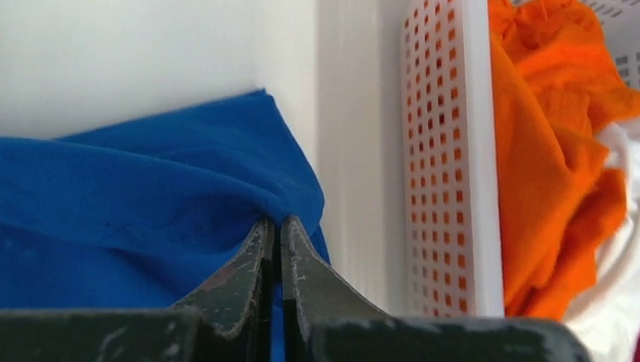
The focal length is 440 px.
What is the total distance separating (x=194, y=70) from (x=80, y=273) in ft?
0.40

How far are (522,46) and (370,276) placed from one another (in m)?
0.19

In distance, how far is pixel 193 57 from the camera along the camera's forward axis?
0.24 metres

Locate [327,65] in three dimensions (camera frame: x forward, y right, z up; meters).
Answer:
(0.283, 0.004, 0.074)

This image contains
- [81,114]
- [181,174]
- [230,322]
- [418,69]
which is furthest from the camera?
[418,69]

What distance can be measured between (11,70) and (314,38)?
170 millimetres

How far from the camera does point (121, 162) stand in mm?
189

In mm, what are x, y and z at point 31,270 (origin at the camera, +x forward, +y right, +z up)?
(198, -135, -42)

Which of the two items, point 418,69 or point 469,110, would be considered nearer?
point 469,110

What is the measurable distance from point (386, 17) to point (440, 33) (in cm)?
8.2

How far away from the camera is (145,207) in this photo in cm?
19.7

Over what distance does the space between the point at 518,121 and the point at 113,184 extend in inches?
7.05

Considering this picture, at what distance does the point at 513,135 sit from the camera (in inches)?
7.64

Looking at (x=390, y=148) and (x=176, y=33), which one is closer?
(x=176, y=33)

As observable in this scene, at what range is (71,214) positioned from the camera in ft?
0.64

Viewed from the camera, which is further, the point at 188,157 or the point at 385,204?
the point at 385,204

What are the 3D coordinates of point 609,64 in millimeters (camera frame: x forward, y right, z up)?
(285, 182, 73)

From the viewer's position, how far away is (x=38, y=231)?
0.647ft

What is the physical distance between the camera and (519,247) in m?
0.20

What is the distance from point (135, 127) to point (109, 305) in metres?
0.09

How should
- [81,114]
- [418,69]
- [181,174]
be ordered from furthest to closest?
[418,69] → [81,114] → [181,174]

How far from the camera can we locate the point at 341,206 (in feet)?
0.92

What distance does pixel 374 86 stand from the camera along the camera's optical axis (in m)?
0.30
